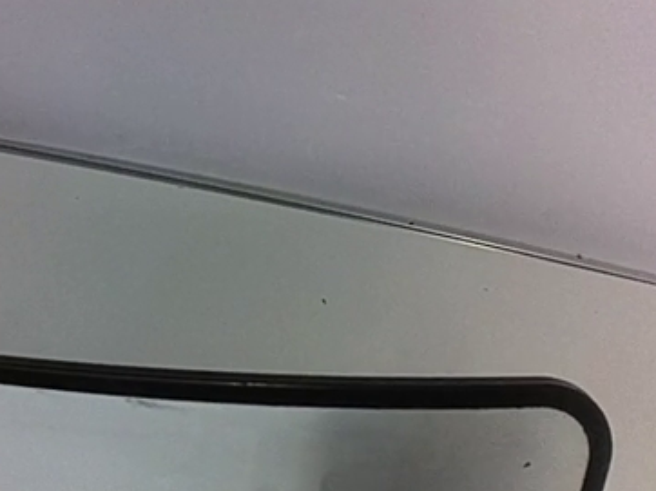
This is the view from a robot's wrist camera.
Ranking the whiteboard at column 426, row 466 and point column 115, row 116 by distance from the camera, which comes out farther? I'd go with point column 115, row 116.
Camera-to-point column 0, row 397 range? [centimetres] The camera is 12.4 cm from point column 0, row 397.
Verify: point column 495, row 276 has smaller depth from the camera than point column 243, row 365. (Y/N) N.
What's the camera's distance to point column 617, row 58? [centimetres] About 41.9 cm from the camera.
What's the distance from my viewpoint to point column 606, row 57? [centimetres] The depth is 42.1 cm.
